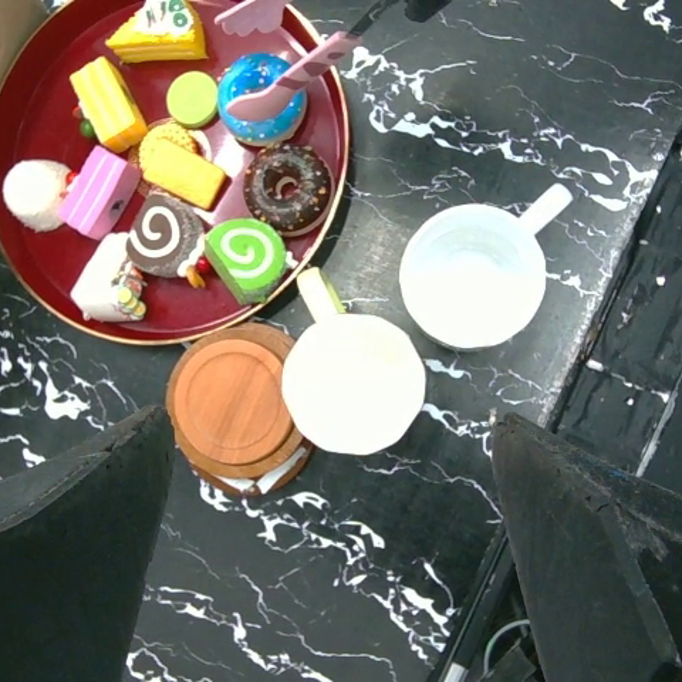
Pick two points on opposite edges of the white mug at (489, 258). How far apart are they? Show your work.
Physical size ≈ 8.5 cm
Edge pixels: (477, 204), (507, 340)
Apparent size = √((507 − 477)² + (340 − 204)²) = 139 px
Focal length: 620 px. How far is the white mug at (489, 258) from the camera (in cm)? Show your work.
Distance from the camera = focal length × physical size / apparent size = 620 × 8.5 / 139 = 37.9 cm
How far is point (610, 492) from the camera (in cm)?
9.2
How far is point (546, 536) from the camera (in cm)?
11.0
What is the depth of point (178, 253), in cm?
45.5
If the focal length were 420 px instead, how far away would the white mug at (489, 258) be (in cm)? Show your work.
Distance from the camera = focal length × physical size / apparent size = 420 × 8.5 / 139 = 25.7 cm
